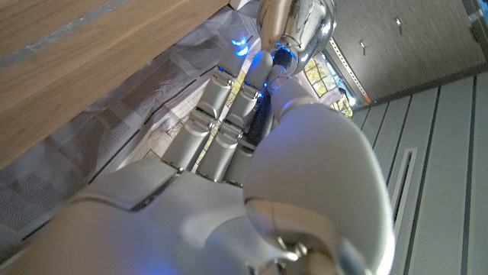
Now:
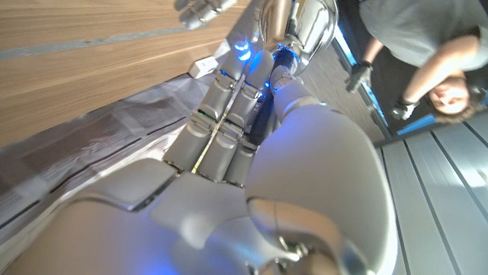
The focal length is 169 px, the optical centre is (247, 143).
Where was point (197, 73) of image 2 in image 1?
[237, 4]
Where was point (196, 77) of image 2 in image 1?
[237, 8]
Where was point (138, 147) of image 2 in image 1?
[195, 88]
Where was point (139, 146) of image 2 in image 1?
[196, 86]
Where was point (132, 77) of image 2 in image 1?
[180, 18]
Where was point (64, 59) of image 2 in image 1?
[131, 10]
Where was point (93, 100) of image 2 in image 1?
[155, 47]
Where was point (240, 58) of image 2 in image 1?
moved
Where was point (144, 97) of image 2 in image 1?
[192, 39]
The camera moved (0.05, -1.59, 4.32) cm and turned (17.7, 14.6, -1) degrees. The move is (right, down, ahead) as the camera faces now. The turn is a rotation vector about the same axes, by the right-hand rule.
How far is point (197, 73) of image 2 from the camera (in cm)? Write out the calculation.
In image 1: (237, 4)
Lens distortion: small, but non-square pixels can throw off triangulation
Estimated depth ≈ 80.9 cm
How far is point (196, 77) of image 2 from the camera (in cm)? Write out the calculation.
In image 1: (237, 8)
Lens distortion: small, but non-square pixels can throw off triangulation
Estimated depth ≈ 81.9 cm
